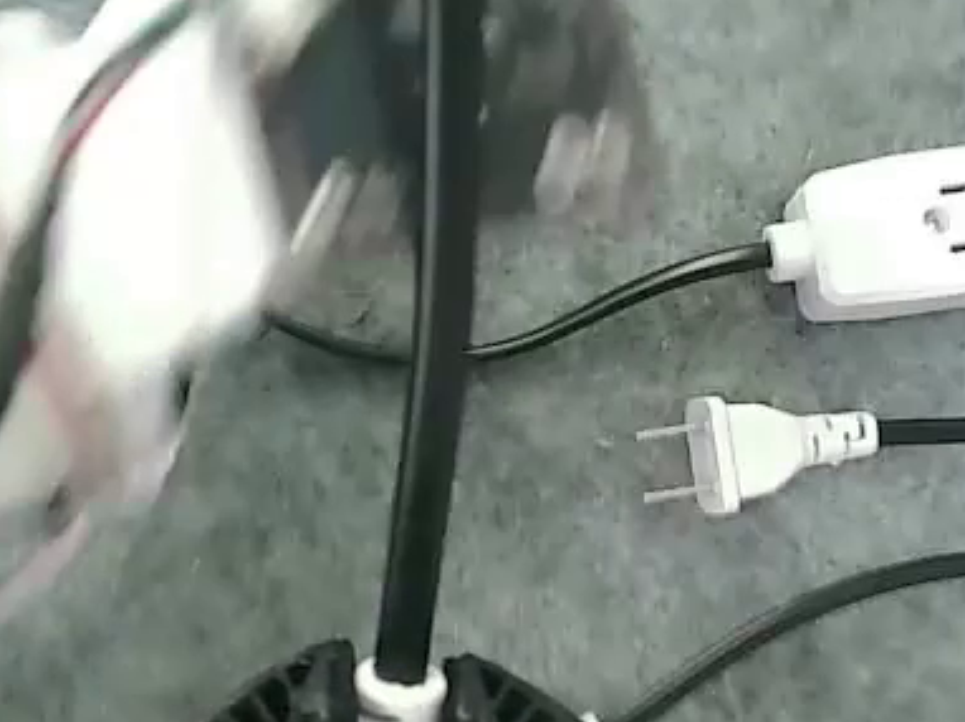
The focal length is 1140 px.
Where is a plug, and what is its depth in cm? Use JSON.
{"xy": [933, 230], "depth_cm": 23.1}
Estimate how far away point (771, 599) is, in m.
0.240
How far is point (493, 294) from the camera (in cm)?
24.4
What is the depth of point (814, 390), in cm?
24.5
